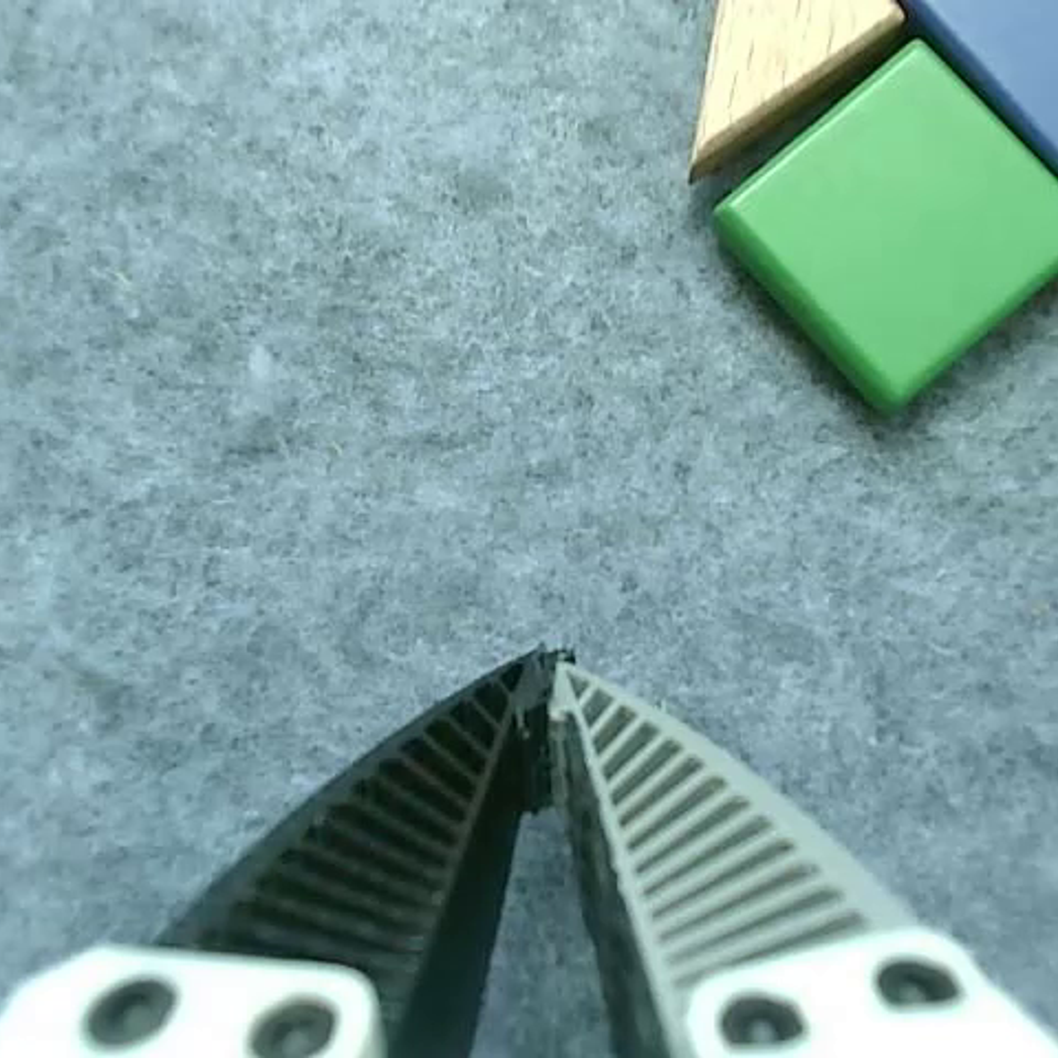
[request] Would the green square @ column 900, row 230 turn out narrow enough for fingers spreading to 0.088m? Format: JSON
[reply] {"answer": true}
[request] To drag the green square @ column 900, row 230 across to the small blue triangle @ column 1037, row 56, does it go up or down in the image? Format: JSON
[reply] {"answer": "up"}
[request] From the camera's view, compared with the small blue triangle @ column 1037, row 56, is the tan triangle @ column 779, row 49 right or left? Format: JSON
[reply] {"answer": "left"}
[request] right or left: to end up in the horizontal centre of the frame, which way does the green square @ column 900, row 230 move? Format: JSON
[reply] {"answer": "left"}
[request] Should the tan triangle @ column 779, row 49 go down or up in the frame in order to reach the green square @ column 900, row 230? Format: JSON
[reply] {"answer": "down"}
